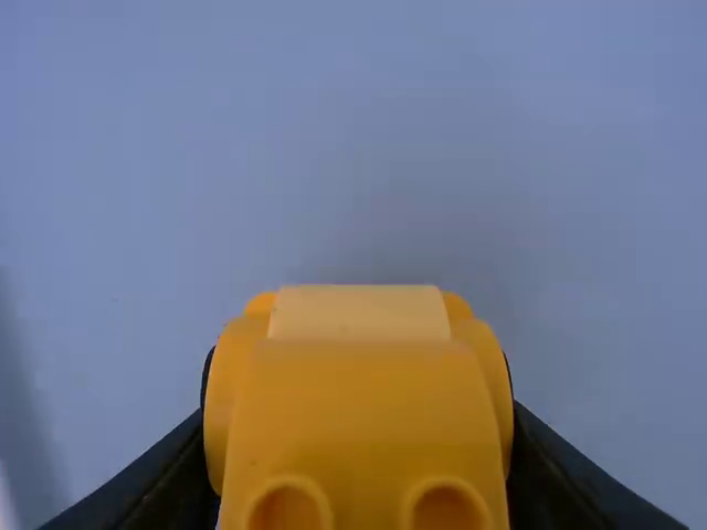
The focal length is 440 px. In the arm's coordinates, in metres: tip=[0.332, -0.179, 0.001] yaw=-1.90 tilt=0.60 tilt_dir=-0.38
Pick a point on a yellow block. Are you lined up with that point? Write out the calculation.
Yellow block: pixel (365, 420)
Where the gripper would land if lowered straight down: (357, 428)
Gap right in the image: about 0.001 m
Gap up in the image: about 0.008 m
Image right, in the arm's axes = (cos(yaw), sin(yaw)) = (cos(-1.90), sin(-1.90)) = (-0.323, -0.946)
Image up, in the arm's axes = (-sin(yaw), cos(yaw)) = (0.946, -0.323)
Move = gap right * image right + gap up * image up = 0.001 * (-0.323, -0.946) + 0.008 * (0.946, -0.323) = (0.007, -0.004) m
Target = tip + move = (0.332, -0.179) + (0.007, -0.004) = (0.339, -0.183) m
Distance to move = sqrt(0.007^2 + (-0.004)^2) = 0.008 m
Lined up (within 0.02 m)? 0.008 < 0.02, so yes
